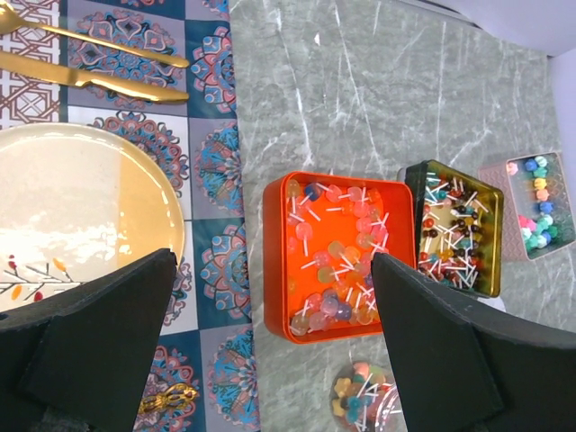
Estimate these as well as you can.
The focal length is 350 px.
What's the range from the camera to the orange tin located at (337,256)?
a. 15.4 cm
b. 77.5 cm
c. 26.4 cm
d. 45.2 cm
d.
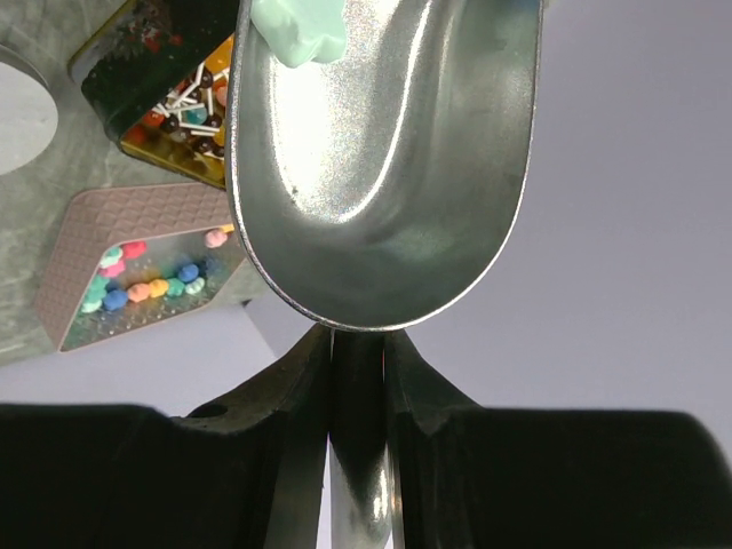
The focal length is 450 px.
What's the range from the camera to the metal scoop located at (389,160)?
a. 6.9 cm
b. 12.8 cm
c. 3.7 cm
b.
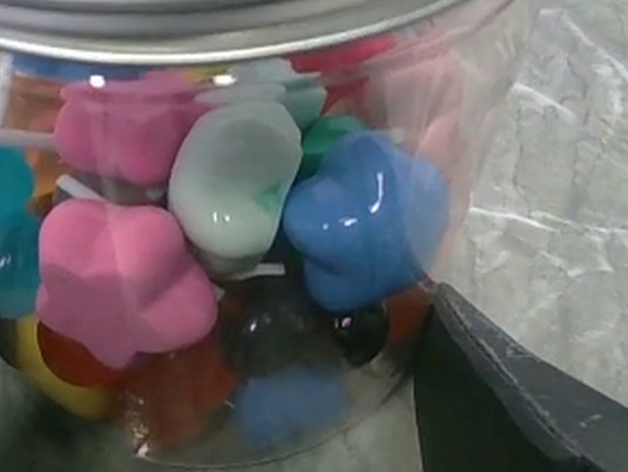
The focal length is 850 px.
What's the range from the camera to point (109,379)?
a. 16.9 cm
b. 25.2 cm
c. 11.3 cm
c.
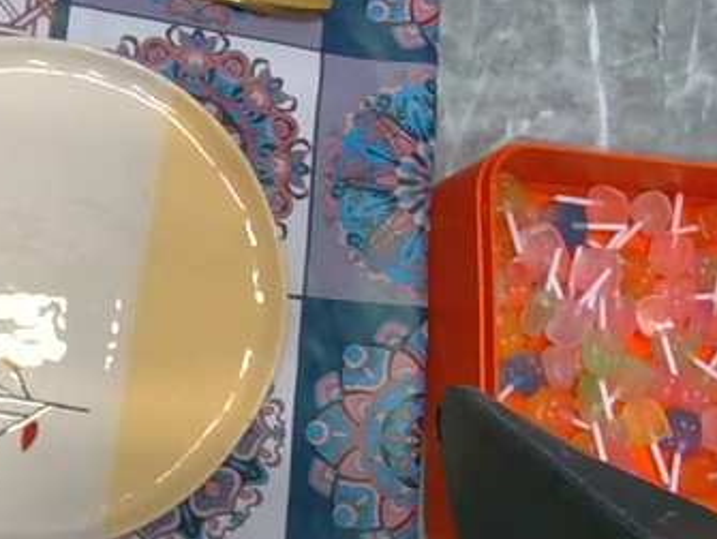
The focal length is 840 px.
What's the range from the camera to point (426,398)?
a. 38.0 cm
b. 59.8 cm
a.
